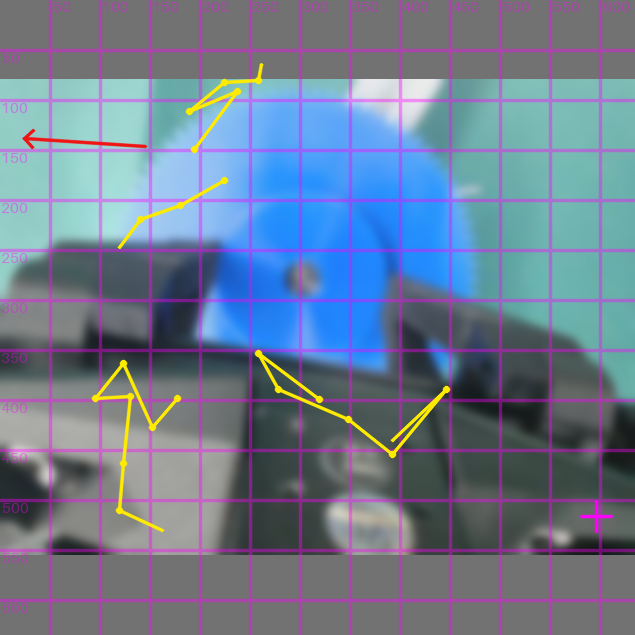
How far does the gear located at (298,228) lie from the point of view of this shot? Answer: Approx. 7.6 inches
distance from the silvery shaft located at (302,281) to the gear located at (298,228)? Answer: Approx. 0.6 inches
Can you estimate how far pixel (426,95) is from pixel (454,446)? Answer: Approx. 6.6 inches
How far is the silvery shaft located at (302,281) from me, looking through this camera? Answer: Approx. 7.7 inches
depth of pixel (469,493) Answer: Approx. 3.6 inches
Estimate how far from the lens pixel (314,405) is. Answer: Approx. 4.0 inches
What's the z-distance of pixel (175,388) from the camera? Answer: Approx. 4.0 inches
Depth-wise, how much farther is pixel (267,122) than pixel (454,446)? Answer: Approx. 3.6 inches
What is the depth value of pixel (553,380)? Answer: Approx. 4.9 inches
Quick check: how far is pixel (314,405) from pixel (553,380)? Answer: Approx. 2.1 inches
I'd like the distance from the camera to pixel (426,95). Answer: Approx. 9.2 inches
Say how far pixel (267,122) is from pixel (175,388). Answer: Approx. 4.5 inches
